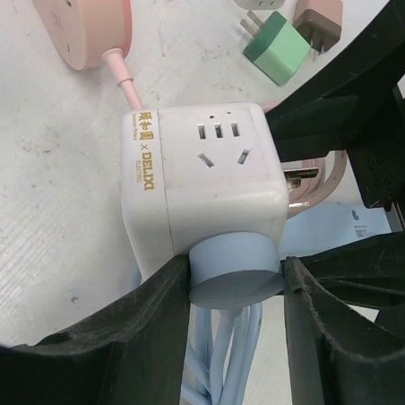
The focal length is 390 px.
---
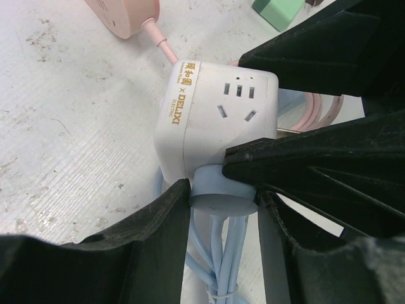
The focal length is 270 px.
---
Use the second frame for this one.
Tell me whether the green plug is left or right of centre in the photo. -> right
